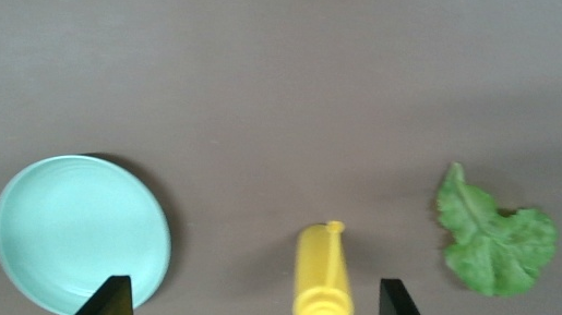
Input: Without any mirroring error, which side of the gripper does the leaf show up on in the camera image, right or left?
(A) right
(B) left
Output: (A)
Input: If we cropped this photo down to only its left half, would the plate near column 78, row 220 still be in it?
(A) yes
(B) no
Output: (A)
